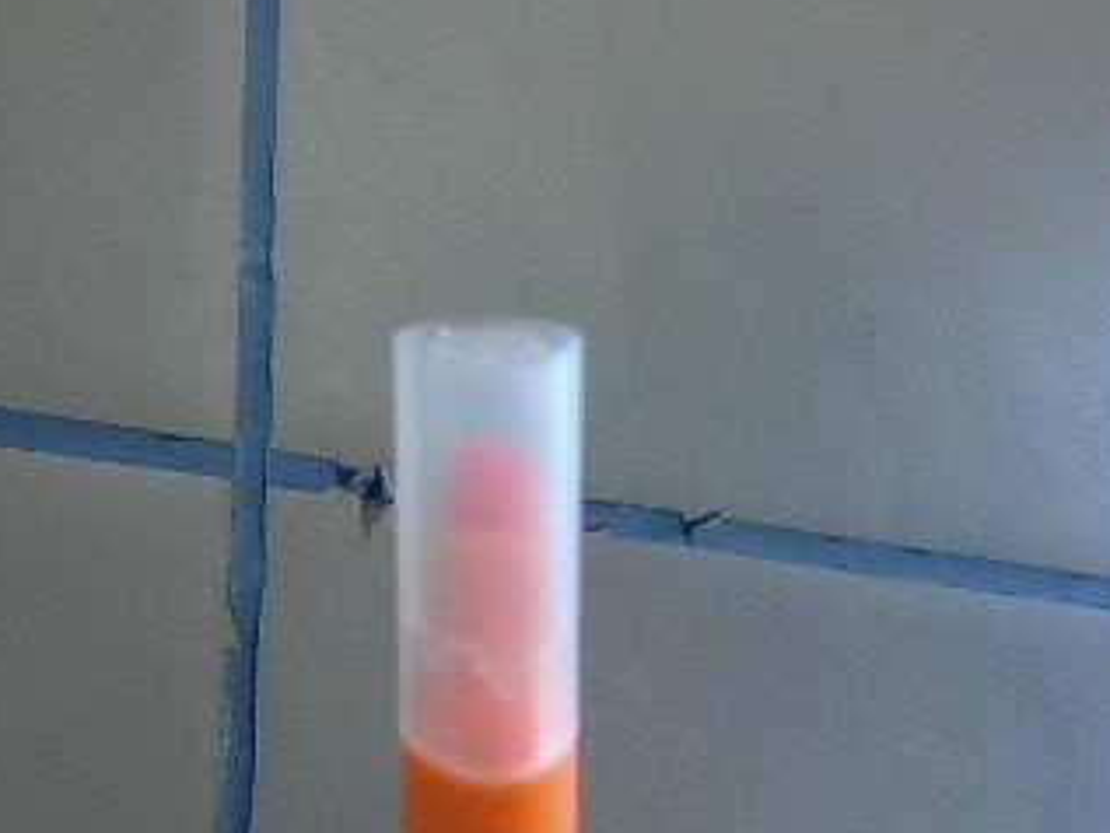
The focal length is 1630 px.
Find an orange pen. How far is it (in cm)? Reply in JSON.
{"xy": [484, 390], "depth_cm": 13.5}
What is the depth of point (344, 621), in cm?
39.9
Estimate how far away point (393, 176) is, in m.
0.47
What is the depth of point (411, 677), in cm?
14.0
